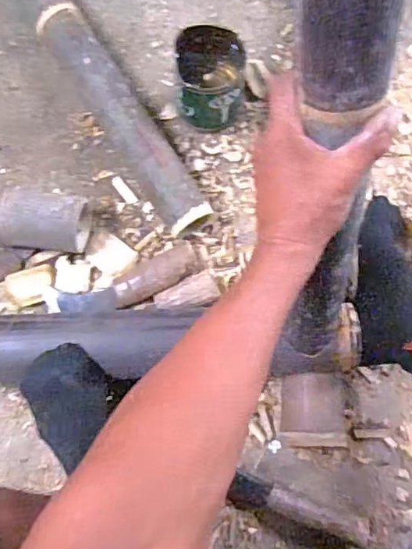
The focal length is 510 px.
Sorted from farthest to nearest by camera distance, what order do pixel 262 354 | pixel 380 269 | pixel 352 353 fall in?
pixel 380 269, pixel 352 353, pixel 262 354

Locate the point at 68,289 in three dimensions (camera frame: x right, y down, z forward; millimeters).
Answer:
(-178, 18, 695)

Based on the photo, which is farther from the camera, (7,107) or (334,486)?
(7,107)

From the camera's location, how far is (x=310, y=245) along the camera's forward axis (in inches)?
14.95

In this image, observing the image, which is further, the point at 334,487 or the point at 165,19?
the point at 165,19

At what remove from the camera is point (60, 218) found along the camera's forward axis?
64.4 cm

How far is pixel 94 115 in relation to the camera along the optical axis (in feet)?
2.39

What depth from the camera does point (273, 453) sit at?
2.188 feet

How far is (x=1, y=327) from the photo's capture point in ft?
2.04

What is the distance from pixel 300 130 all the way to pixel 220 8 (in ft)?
1.71

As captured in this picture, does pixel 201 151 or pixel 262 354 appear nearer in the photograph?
pixel 262 354

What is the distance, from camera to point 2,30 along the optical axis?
0.76m

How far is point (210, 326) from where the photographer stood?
1.139 feet

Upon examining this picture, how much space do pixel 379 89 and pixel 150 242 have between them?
1.414ft

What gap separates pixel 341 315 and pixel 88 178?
15.65 inches

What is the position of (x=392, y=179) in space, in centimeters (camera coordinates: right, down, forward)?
(28.0, -14.2, 74.1)

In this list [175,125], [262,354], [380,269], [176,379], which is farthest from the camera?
[175,125]

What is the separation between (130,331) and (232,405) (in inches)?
12.77

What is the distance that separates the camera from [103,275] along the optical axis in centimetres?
70.1

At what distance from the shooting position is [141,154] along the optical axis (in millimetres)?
675

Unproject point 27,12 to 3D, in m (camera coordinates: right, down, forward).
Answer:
(-0.256, -0.380, 0.748)

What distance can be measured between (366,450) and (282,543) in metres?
0.15

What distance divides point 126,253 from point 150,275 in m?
0.06
